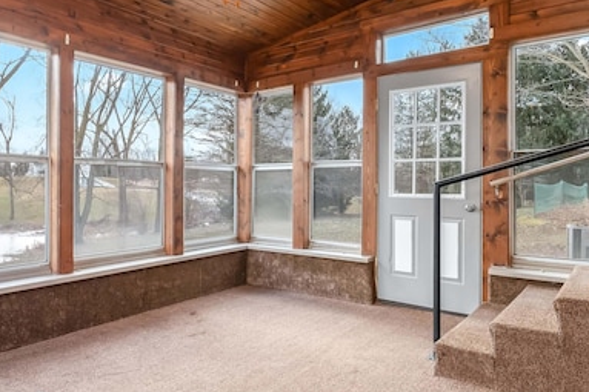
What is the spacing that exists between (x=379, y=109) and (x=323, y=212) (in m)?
1.17

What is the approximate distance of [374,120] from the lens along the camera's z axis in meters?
4.45

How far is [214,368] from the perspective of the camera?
280cm

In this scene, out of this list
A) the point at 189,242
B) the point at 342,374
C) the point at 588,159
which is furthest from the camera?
the point at 189,242

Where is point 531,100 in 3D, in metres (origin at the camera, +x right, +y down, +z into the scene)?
(1.81, -0.74, 3.84)

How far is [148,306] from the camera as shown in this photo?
13.0ft

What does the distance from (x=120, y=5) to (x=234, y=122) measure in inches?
73.7

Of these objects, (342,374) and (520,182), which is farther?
(520,182)

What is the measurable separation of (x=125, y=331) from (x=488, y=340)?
98.9 inches

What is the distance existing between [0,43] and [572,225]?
4.42 meters

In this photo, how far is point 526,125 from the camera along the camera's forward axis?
385 centimetres

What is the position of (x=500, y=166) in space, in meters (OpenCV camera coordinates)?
(1.17, -0.17, 2.82)

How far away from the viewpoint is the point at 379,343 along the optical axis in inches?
133

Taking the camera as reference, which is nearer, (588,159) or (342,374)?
(342,374)

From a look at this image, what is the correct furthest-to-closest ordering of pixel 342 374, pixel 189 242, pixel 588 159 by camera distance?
pixel 189 242 > pixel 588 159 > pixel 342 374

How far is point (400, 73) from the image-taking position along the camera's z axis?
4.33 metres

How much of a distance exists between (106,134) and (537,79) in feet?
11.5

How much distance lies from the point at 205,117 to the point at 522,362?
140 inches

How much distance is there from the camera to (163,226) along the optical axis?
4355 mm

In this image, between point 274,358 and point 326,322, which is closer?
point 274,358

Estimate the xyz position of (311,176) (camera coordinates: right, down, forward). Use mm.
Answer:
(152, -212, 4876)

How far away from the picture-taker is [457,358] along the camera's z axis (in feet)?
9.13

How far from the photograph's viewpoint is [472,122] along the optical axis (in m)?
4.01
